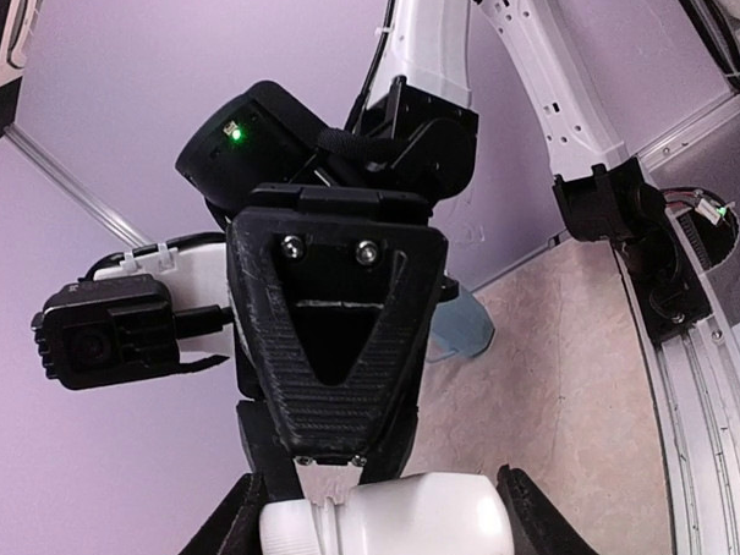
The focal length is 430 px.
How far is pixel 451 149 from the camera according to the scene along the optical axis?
9.31 inches

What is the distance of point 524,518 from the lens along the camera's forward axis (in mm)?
70

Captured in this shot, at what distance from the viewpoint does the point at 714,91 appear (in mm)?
428

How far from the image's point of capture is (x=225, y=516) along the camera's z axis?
73 mm

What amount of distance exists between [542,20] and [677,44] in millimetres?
297

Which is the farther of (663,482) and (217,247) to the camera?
(663,482)

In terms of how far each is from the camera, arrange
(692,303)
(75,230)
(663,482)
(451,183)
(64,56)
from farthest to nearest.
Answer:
1. (75,230)
2. (64,56)
3. (692,303)
4. (663,482)
5. (451,183)

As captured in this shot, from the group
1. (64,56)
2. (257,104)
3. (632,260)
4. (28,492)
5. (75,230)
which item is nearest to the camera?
(257,104)

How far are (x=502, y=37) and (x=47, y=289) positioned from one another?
0.85 m

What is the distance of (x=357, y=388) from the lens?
89 mm

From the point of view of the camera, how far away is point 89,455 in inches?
23.52

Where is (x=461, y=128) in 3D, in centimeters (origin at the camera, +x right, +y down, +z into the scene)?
(5.4, -8.7, 24.0)

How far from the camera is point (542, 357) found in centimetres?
46.6

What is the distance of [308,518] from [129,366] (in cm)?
9.7

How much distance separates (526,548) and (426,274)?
0.08m

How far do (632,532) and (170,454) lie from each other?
746mm

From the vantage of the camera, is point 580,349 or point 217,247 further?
point 580,349

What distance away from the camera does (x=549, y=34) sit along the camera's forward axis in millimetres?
304

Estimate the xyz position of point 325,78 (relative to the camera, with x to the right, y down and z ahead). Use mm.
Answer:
(-63, -280, 565)

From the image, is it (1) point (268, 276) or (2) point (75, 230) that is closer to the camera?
(1) point (268, 276)

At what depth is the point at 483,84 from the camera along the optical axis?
529 mm

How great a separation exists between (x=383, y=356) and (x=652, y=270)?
15.60 inches

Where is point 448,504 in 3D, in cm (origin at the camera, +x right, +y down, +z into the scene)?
(1.6, 4.7, 8.0)
